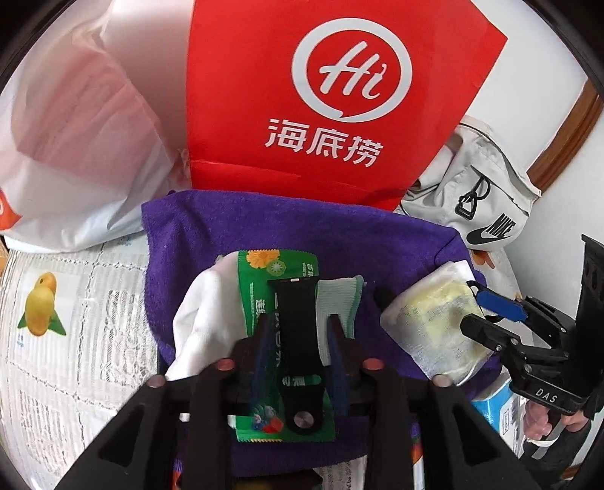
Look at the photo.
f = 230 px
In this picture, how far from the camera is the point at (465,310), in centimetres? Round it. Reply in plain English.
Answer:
The range from the camera to the point at (465,310) is 17 cm.
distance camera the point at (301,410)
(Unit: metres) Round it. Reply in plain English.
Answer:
From the viewpoint of this photo, the point at (301,410) is 0.10 m away.
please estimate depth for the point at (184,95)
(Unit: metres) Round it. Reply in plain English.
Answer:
The z-distance from the camera to the point at (184,95) is 0.13 m.
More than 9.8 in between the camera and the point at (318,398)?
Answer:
nope
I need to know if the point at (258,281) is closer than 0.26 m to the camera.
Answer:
yep
